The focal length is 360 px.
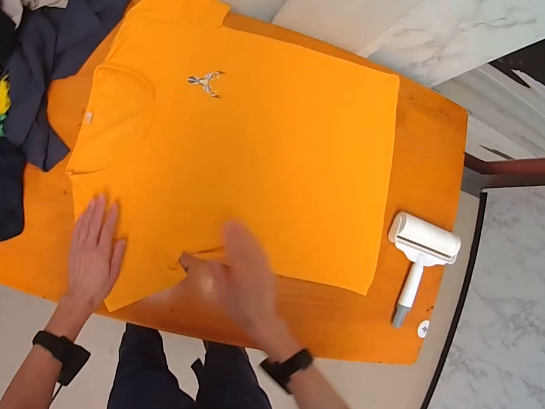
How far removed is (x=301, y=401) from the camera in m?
0.443

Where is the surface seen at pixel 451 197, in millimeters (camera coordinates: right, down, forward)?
(395, -17, 723)

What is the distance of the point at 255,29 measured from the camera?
0.618 meters

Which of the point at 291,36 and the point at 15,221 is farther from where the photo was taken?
the point at 291,36

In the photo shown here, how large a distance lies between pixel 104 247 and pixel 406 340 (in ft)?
2.036

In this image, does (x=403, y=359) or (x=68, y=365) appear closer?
(x=68, y=365)

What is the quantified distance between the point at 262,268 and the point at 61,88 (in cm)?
46.7

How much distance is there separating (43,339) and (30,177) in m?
0.284

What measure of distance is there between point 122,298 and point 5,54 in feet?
1.473

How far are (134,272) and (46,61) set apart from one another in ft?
1.312

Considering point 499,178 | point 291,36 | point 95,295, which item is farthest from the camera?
point 499,178

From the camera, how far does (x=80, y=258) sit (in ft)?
1.564

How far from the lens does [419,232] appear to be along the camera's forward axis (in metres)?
0.659

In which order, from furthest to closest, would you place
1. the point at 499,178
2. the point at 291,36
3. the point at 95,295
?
the point at 499,178
the point at 291,36
the point at 95,295

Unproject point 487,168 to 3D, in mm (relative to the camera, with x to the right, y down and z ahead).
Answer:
(982, -168, 1425)

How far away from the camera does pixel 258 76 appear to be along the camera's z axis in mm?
614

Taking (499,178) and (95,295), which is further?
(499,178)

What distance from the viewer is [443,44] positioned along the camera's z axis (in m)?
0.582

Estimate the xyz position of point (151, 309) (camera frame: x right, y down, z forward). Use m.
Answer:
(-0.207, 0.182, 0.582)

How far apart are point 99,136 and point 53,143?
0.084 metres

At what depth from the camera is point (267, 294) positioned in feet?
1.663

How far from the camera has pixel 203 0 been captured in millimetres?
585

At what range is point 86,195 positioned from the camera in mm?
539
